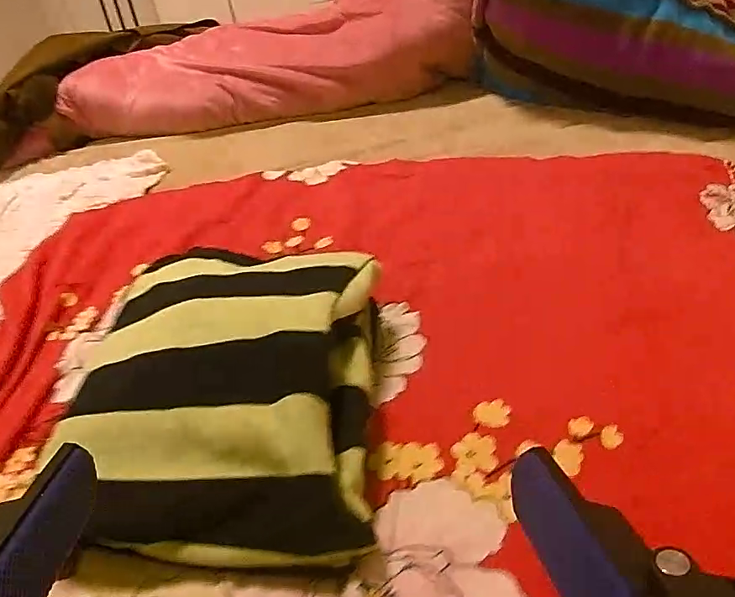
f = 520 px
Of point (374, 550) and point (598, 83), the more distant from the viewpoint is point (598, 83).
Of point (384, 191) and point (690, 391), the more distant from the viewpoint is point (384, 191).
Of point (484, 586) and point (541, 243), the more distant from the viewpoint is point (541, 243).
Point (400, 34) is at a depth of 75.5 centimetres.
